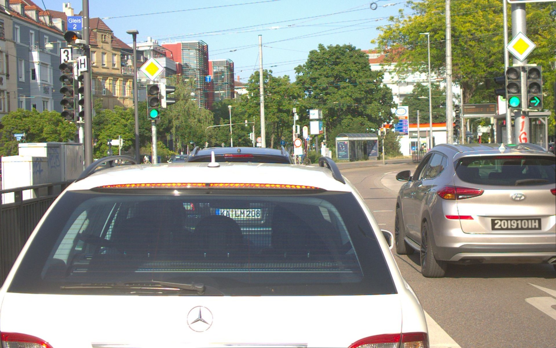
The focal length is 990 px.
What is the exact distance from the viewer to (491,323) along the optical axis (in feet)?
29.7

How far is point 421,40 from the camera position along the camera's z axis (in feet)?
225

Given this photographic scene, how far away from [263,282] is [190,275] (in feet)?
0.85

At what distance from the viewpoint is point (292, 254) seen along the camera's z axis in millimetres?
3537

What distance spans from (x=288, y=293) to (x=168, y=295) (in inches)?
16.1

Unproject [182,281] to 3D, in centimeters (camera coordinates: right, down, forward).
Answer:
(-32, 38, 340)

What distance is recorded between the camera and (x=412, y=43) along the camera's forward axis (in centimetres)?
6996

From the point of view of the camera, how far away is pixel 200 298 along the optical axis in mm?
3312

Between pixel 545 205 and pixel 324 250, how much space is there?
8.04 metres

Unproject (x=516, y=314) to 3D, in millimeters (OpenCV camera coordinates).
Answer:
(2330, 1381, 9614)

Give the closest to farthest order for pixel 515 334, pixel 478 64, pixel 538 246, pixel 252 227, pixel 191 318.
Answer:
pixel 191 318 → pixel 252 227 → pixel 515 334 → pixel 538 246 → pixel 478 64

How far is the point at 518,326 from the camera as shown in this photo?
890 centimetres

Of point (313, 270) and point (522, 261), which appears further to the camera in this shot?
point (522, 261)

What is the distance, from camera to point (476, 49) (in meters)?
72.3

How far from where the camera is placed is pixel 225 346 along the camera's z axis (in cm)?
331

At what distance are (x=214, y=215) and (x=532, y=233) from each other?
26.5 ft

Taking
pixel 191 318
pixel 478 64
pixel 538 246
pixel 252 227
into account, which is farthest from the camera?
pixel 478 64

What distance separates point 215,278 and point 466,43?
69.0 m

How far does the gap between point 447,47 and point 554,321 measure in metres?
71.5

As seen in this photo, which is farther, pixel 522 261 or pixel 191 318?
pixel 522 261

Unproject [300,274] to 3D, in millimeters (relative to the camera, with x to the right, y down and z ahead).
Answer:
(87, 374, 3602)

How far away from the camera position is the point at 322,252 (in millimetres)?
3445

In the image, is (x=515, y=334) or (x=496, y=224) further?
(x=496, y=224)
